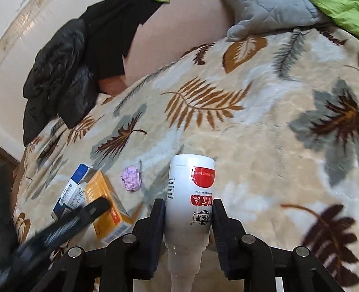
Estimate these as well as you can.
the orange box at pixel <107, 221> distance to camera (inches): 7.9
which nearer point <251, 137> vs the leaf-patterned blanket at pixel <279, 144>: leaf-patterned blanket at pixel <279, 144>
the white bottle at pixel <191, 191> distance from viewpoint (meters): 0.106
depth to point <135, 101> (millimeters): 408
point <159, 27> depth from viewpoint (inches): 17.9
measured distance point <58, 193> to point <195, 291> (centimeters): 33.2
